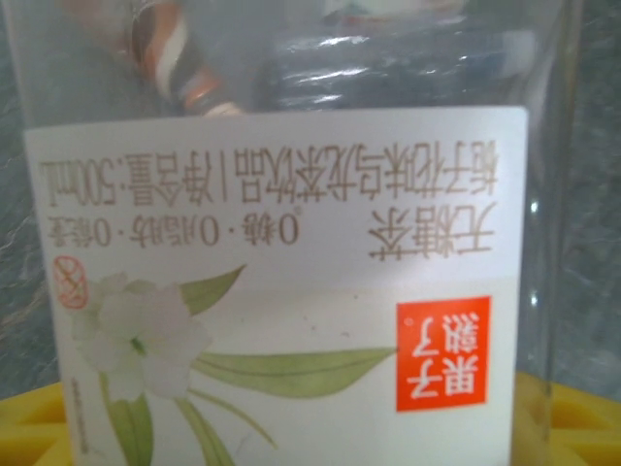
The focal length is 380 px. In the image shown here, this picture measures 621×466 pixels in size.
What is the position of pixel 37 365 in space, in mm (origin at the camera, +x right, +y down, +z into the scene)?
(-157, 77, 221)

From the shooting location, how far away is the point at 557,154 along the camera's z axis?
0.968 feet

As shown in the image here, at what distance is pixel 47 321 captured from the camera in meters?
0.23

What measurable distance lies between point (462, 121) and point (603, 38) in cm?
40.7

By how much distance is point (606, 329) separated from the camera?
0.26 m

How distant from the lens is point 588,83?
1.044 ft

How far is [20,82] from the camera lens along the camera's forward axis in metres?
0.27

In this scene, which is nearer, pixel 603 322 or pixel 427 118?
pixel 427 118

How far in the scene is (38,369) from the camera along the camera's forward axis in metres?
0.22

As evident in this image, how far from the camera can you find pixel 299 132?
47mm

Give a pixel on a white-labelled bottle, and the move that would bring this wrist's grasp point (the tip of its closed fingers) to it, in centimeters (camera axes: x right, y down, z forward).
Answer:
(281, 272), offset (-0.4, -3.0, -4.5)

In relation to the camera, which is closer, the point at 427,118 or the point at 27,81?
the point at 427,118

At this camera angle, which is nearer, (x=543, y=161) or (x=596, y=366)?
(x=596, y=366)

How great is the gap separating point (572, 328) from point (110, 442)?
0.965 ft

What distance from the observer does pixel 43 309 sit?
9.05 inches

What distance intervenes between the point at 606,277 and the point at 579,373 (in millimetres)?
73

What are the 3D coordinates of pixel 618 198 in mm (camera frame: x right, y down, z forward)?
(239, -27, 289)

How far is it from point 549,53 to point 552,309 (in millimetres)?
217
